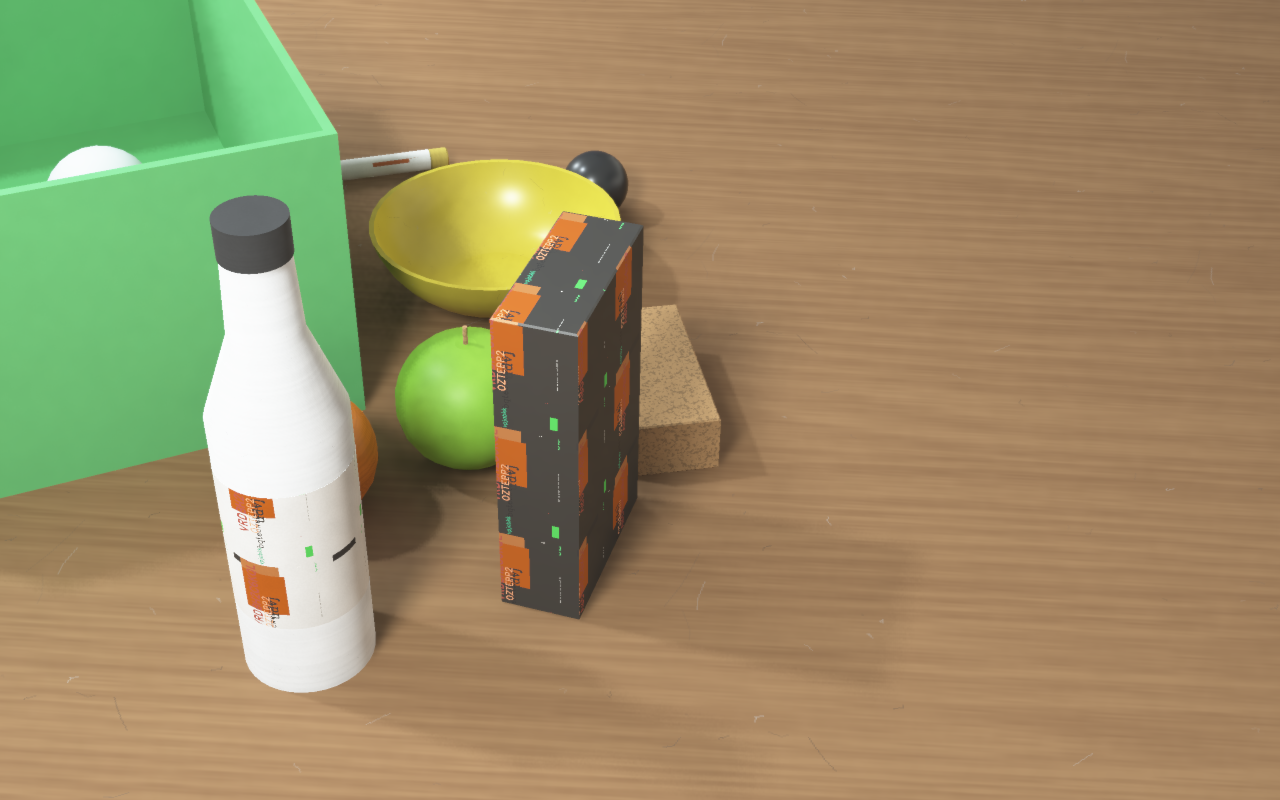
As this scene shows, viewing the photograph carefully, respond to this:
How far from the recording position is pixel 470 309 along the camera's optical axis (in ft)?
3.128

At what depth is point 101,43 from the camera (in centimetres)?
112.7

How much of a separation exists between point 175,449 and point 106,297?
10.3cm

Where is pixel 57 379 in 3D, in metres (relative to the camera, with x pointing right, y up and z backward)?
(-0.289, 0.010, -0.829)

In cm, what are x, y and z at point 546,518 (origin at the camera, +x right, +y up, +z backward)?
(-4.2, -5.4, -75.9)

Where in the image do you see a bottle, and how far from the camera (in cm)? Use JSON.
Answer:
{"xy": [284, 465], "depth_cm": 67.3}

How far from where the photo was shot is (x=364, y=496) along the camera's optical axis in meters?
0.860

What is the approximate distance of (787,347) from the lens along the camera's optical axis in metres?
0.973

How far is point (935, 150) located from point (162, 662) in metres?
0.653

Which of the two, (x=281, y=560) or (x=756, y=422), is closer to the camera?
(x=281, y=560)

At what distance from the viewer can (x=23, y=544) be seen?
0.827 meters

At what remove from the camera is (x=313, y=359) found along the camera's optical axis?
67.1 cm

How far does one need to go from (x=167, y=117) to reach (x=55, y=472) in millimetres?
397

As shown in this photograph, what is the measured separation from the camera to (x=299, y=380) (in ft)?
2.182

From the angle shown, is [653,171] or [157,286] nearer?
[157,286]

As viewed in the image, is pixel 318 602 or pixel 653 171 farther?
pixel 653 171

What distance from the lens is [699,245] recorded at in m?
1.060

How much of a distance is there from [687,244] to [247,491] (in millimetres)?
445
